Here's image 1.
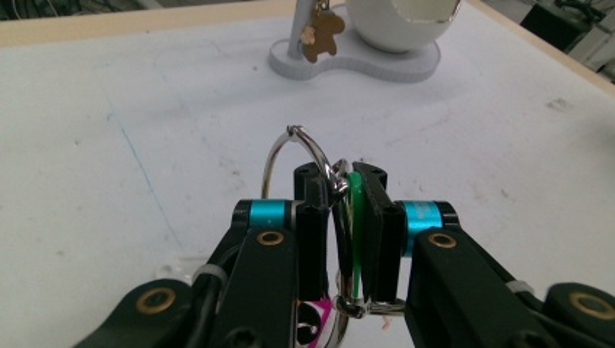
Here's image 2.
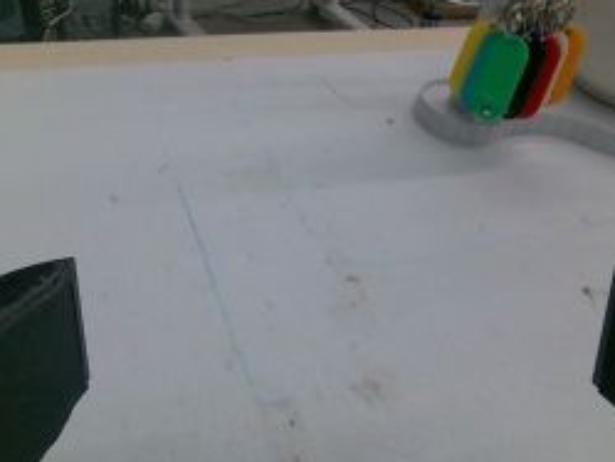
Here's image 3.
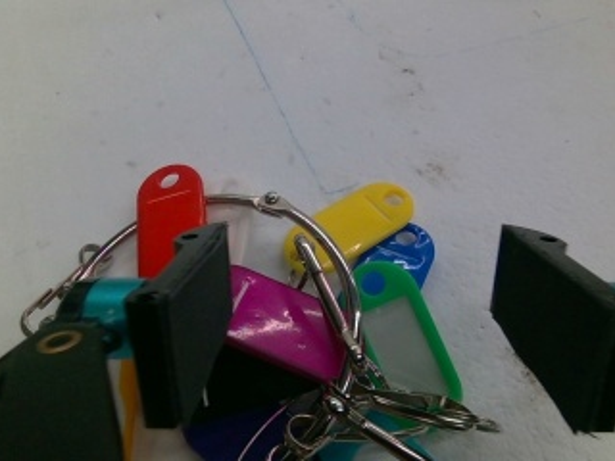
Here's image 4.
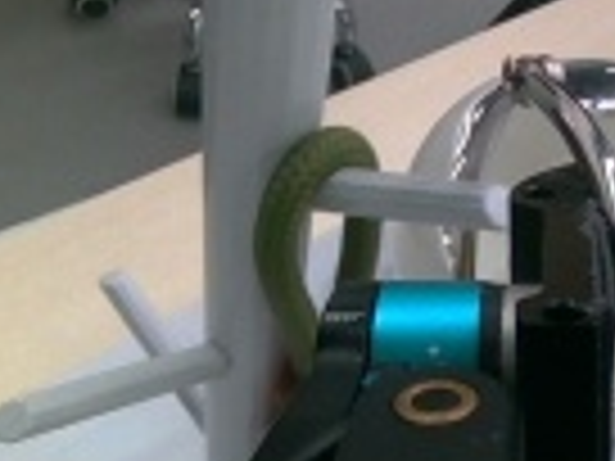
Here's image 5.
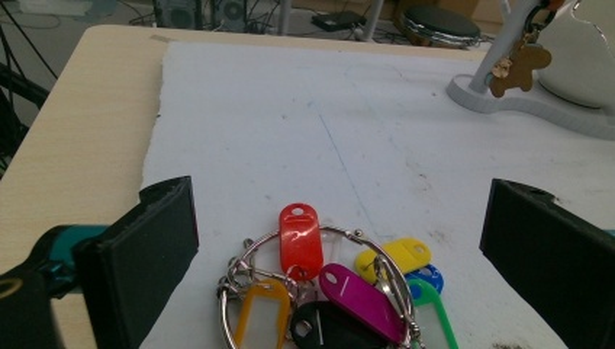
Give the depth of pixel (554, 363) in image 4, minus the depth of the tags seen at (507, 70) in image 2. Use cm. -21.8
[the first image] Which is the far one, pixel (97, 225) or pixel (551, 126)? pixel (551, 126)
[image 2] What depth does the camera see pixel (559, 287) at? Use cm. 25.9
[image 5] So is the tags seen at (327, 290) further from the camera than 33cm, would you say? no
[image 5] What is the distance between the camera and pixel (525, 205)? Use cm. 8.0
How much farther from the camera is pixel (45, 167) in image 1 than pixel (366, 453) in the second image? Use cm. 3.7
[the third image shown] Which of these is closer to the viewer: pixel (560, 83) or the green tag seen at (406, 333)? green tag seen at (406, 333)
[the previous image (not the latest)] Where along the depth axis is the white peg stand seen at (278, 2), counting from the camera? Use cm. 14.6
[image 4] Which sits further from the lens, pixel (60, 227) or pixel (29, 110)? pixel (29, 110)
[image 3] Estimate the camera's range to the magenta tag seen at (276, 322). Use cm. 10.7
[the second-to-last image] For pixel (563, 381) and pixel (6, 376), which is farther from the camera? pixel (6, 376)
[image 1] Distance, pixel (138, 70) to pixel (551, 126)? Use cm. 49.0
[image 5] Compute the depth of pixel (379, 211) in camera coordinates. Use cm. 21.1
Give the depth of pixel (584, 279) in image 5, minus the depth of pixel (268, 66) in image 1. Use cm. -28.4
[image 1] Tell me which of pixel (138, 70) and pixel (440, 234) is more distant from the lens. pixel (138, 70)
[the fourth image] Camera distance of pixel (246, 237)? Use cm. 17.9
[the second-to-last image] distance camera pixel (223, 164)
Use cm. 17.0
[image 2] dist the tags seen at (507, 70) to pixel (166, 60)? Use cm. 24.4
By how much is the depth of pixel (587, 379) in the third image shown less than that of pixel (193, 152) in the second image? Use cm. 23.0
